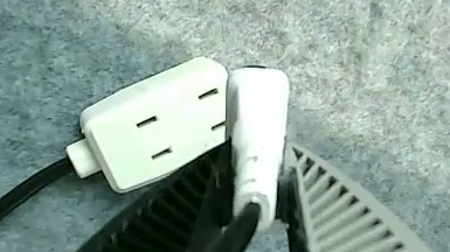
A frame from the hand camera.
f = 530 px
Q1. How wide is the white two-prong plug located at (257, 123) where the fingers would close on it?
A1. 12 mm

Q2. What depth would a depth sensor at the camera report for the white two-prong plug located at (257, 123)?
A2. 121 mm

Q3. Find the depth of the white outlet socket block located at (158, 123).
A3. 173 mm

